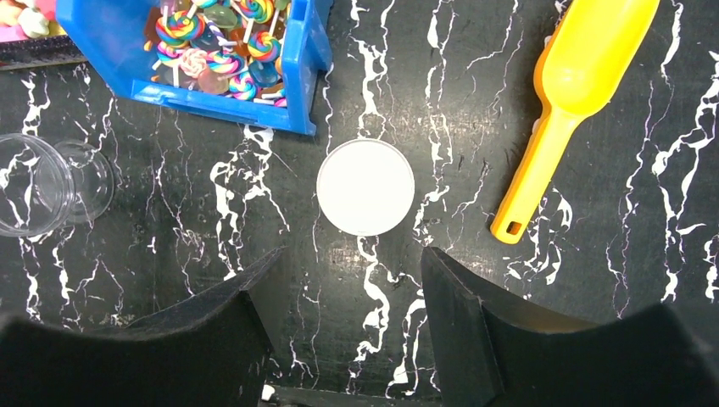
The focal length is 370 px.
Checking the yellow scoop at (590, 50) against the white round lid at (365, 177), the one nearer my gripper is the white round lid.
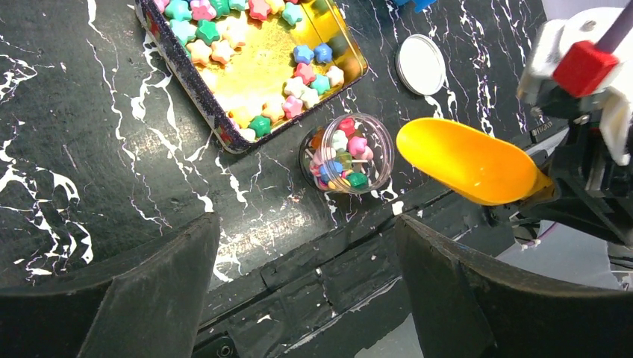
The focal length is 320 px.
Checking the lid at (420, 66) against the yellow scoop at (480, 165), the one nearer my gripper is the yellow scoop.
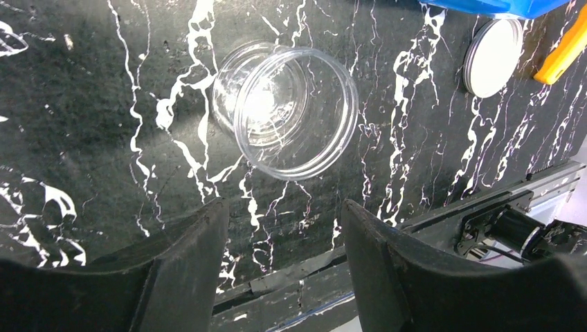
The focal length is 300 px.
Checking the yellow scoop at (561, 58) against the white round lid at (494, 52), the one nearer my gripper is the white round lid.
